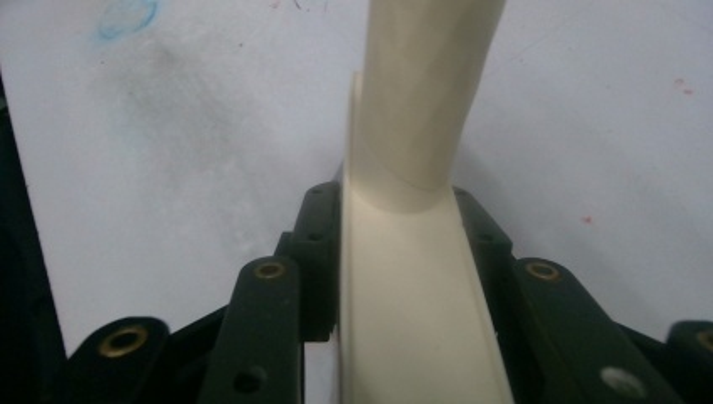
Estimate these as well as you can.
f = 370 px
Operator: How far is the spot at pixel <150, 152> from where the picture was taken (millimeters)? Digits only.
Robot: 215
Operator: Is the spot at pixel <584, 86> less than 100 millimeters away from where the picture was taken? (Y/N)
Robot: N
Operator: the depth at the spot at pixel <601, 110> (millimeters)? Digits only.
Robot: 172
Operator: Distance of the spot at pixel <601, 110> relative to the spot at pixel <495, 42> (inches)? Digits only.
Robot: 2.5
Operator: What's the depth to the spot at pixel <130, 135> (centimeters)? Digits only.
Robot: 22.3
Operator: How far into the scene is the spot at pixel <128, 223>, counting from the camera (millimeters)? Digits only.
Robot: 200
